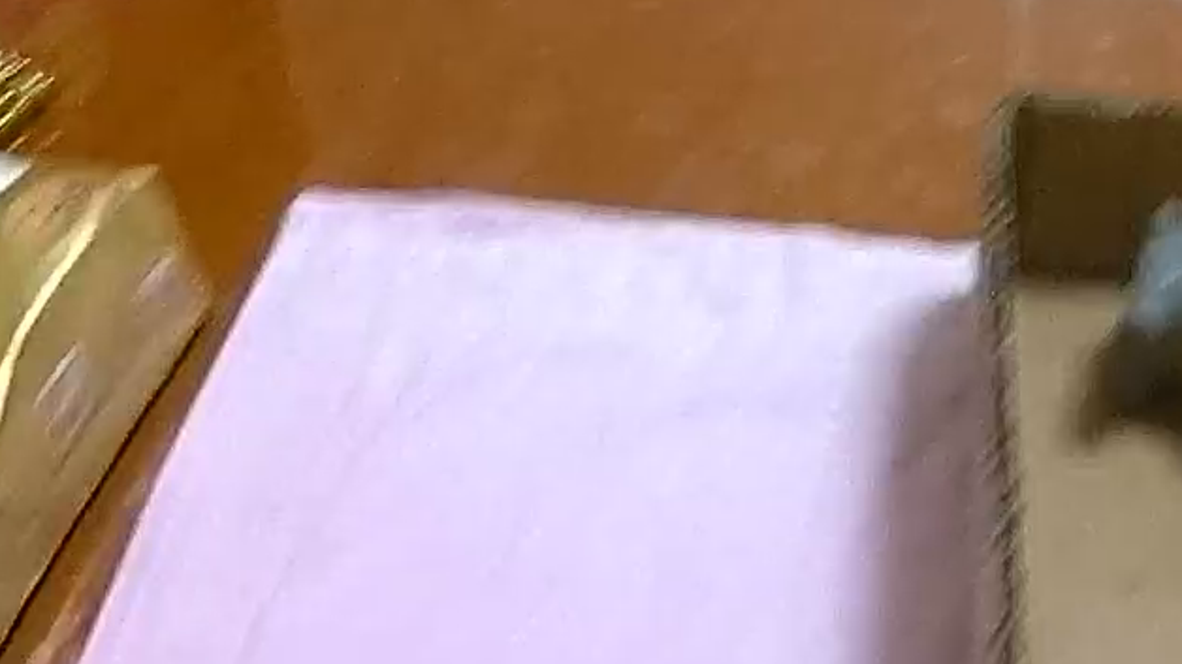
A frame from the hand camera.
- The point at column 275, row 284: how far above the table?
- Its height is 0.0 centimetres.
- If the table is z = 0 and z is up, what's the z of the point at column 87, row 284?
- Its height is 4.8 centimetres.
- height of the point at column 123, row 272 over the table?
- Its height is 4.2 centimetres.
